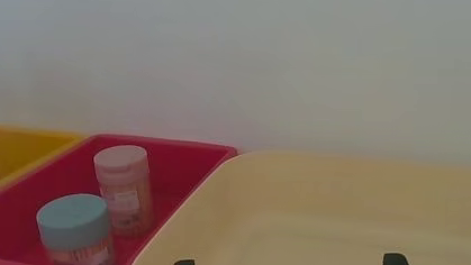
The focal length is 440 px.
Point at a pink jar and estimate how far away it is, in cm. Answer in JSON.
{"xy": [120, 166], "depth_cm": 40.5}
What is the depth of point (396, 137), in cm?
42.2
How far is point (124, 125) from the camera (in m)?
0.510
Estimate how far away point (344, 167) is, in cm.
43.5
